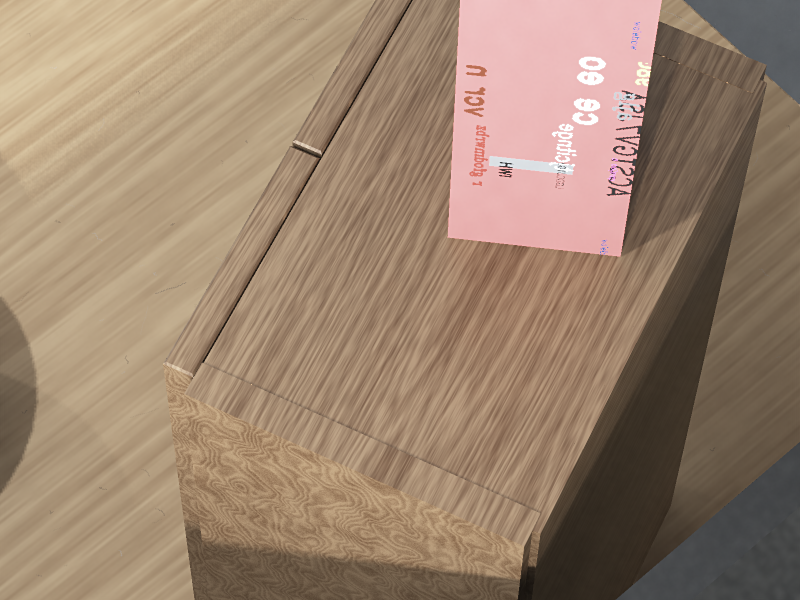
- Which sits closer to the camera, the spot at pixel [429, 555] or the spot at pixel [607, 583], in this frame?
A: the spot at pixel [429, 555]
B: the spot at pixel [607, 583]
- A
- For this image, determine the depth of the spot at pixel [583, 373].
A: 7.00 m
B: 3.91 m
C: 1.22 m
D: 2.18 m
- C
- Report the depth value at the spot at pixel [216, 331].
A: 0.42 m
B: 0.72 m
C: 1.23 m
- C
